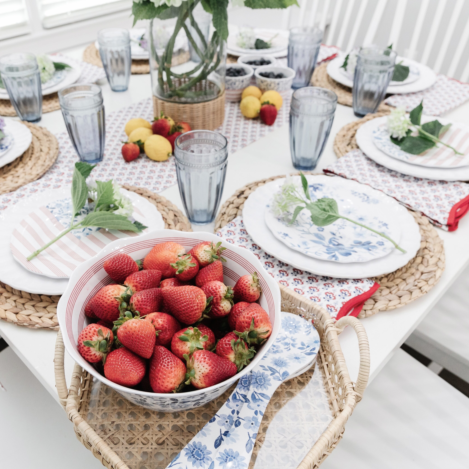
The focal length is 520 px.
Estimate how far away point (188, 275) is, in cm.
63.0
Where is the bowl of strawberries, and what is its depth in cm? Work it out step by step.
Location: (169, 316)
Edge pixels: (61, 323), (278, 310)
Span in the image = sqrt((278 - 61)^2 + (323 - 310)^2) = 217 px
Actual span: about 24.6 cm
Depth = focal length * actual span / span in the image = 520 * 24.6 / 217 = 58.9 cm
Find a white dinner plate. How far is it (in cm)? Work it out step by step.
Location: (330, 266)
Edge pixels: (243, 219), (420, 245)
Span in the image = sqrt((420 - 243)^2 + (245 - 219)^2) = 179 px
Actual span: about 28.0 cm
Depth = focal length * actual span / span in the image = 520 * 28.0 / 179 = 81.3 cm
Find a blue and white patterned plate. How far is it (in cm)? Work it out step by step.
Location: (339, 230)
Edge pixels: (267, 225), (399, 228)
Span in the image = sqrt((399 - 267)^2 + (228 - 225)^2) = 132 px
Actual span: about 21.0 cm
Depth = focal length * actual span / span in the image = 520 * 21.0 / 132 = 82.7 cm
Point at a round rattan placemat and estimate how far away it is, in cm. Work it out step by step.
Location: (388, 283)
Edge pixels: (223, 202), (436, 283)
Span in the image = sqrt((436 - 223)^2 + (283 - 202)^2) = 228 px
Actual span: about 34.4 cm
Depth = focal length * actual span / span in the image = 520 * 34.4 / 228 = 78.5 cm
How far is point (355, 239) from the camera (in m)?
0.82
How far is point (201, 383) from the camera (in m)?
0.55
